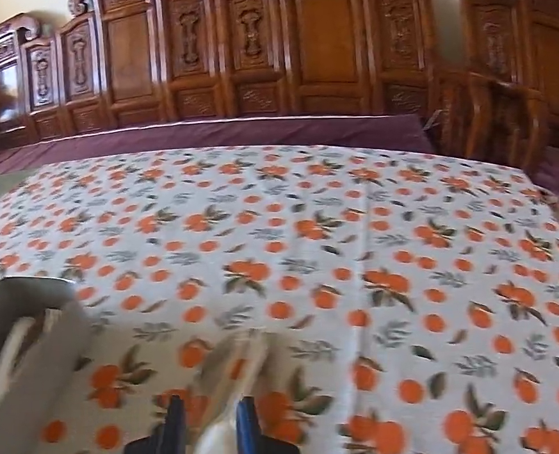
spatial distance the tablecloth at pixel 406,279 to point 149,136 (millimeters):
1070
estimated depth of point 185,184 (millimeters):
584
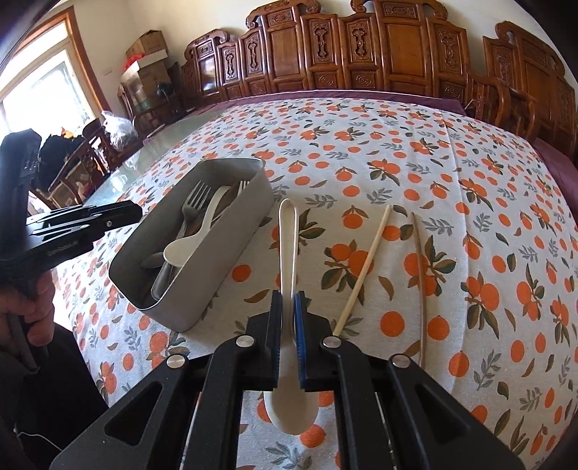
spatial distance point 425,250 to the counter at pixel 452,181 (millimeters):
139
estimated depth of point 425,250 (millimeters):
187
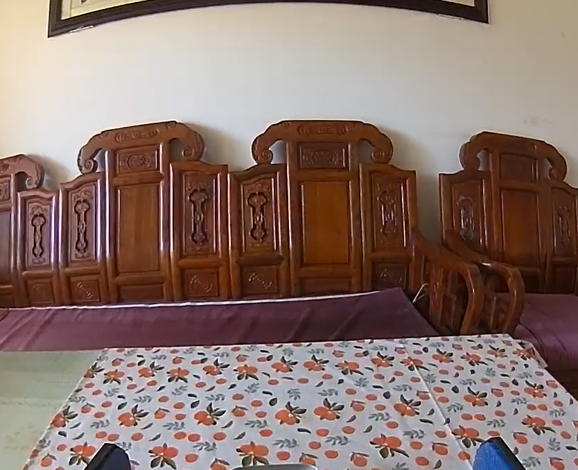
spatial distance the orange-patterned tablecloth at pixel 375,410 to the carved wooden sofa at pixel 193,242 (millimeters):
1068
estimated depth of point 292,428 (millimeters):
630
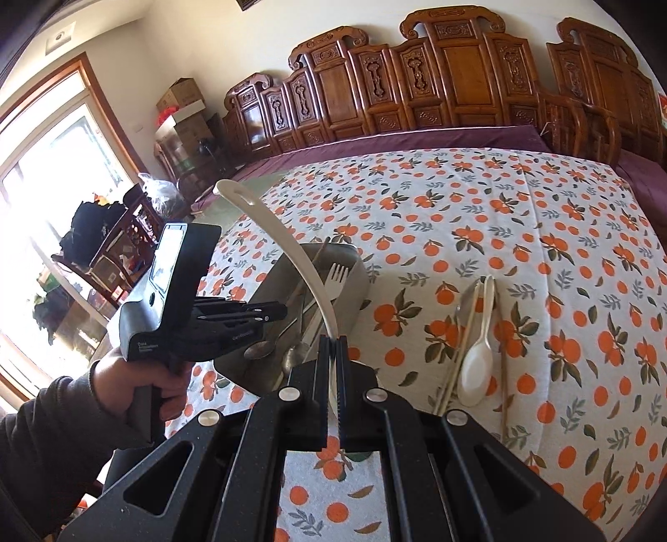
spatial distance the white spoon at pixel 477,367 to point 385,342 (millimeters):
106
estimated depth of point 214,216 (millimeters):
815
